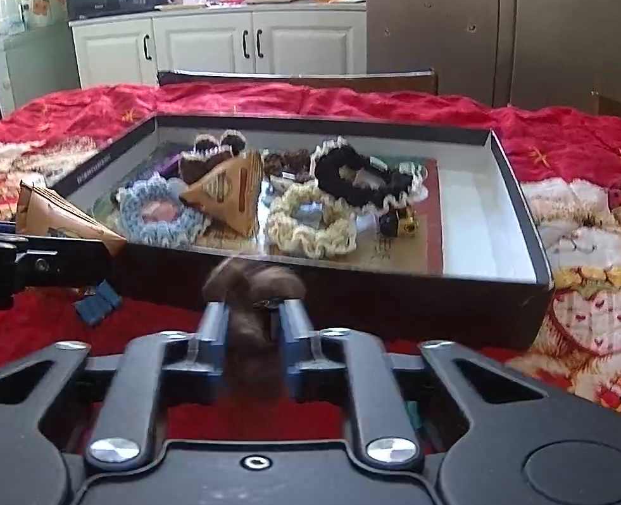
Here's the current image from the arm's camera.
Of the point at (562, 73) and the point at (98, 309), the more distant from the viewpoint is the point at (562, 73).
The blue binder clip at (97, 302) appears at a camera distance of 251 millimetres.
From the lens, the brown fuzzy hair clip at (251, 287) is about 151 millimetres away.
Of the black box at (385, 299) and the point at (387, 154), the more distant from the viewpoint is the point at (387, 154).
